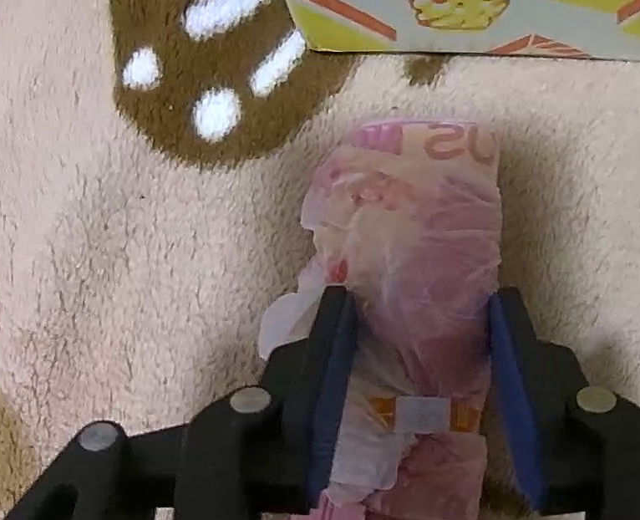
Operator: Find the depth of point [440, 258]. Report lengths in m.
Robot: 0.12 meters
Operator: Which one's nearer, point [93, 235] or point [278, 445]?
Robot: point [278, 445]
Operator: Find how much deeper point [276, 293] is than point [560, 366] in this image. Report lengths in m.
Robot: 0.06 meters
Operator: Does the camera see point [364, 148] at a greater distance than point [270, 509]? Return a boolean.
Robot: true
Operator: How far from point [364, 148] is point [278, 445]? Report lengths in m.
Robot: 0.09 meters
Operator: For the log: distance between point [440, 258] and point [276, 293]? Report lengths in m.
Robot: 0.05 meters
